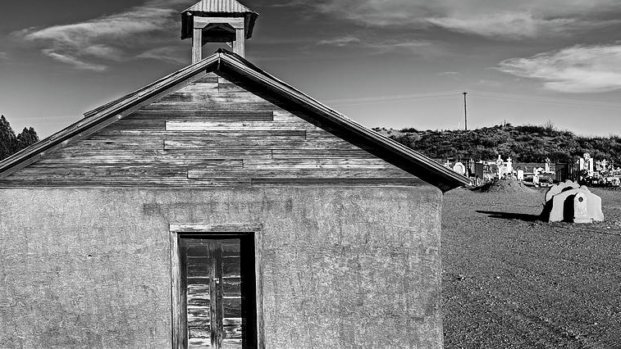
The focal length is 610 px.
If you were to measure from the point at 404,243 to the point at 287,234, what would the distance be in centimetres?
172

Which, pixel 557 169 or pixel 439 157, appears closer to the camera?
pixel 557 169

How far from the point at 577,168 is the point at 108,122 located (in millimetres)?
51110

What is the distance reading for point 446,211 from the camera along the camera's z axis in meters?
31.0

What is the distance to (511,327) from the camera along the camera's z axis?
38.0ft

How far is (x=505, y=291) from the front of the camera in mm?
14427

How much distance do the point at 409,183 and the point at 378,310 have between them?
76.4 inches

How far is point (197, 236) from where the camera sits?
30.0 ft

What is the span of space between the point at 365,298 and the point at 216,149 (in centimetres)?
311

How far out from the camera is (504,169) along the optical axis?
52.0 m

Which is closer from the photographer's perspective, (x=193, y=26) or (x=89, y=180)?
(x=89, y=180)

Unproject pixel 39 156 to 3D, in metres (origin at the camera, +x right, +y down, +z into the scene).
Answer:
(-3.92, -0.26, 8.90)

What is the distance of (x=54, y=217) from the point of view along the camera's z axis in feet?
29.1

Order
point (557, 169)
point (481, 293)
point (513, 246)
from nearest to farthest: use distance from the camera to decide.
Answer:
point (481, 293) → point (513, 246) → point (557, 169)

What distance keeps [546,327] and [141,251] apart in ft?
24.9

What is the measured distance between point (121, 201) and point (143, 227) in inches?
19.7

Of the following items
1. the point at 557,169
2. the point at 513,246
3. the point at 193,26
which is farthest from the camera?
the point at 557,169

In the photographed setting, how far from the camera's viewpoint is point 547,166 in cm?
5565

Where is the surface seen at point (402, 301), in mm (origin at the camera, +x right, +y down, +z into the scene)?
(1350, 1862, 9029)

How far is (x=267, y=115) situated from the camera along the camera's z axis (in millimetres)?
9159

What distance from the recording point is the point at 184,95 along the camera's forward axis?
9.13m

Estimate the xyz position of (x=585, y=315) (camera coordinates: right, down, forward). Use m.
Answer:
(5.49, 2.83, 12.26)

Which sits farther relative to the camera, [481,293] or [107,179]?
[481,293]
